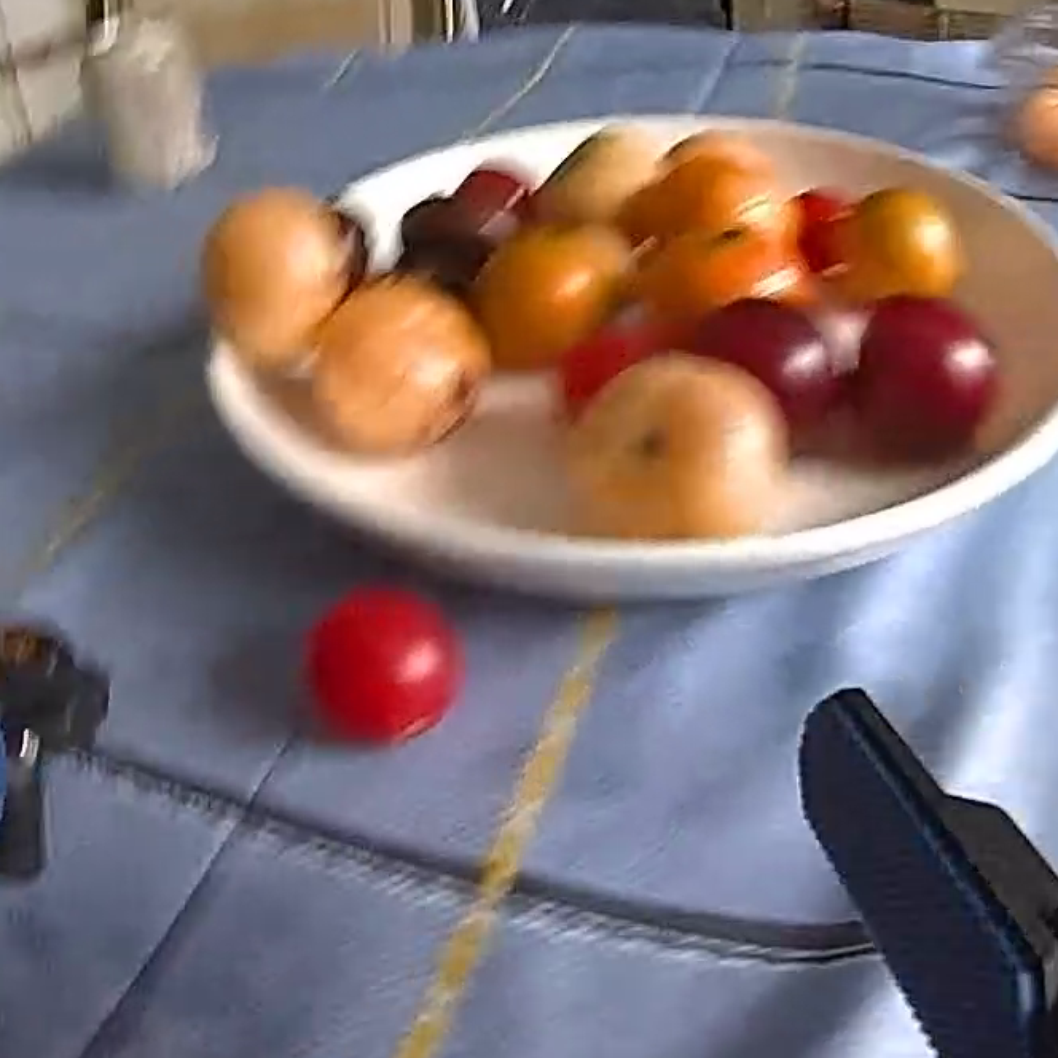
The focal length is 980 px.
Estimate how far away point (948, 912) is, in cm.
7.2
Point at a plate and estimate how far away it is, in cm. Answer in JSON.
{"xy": [507, 483], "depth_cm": 24.6}
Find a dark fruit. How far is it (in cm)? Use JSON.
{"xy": [923, 362], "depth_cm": 20.5}
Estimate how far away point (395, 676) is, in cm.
18.8
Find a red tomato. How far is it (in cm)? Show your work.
Location: (383, 657)
Endpoints: (306, 666), (461, 666)
Size in the image = 461 - 306 = 155 px
Physical size ≈ 3.1 cm
Depth = focal length * physical size / size in the image = 980 * 3.1 / 155 = 19.6 cm
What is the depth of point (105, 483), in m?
0.29
